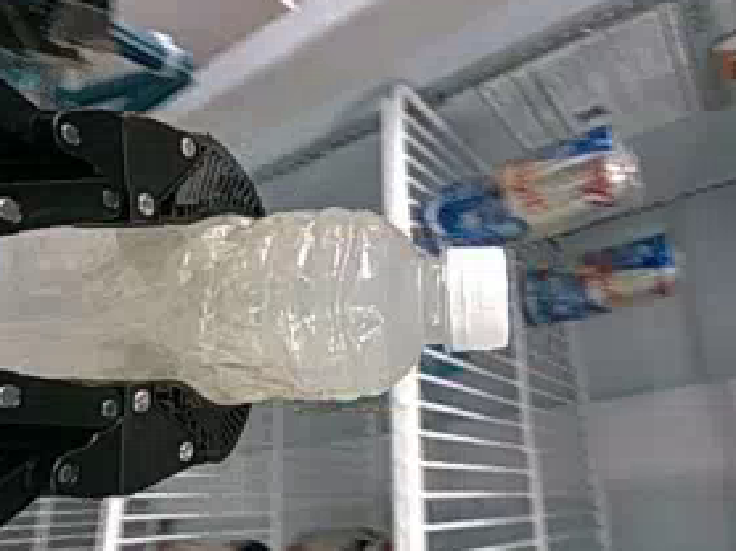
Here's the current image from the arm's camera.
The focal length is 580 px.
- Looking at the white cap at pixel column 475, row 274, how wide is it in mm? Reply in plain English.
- My estimate is 17 mm.
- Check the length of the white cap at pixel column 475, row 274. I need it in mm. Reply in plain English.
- Probably 28 mm.
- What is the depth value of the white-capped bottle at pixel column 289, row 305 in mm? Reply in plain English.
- About 145 mm.
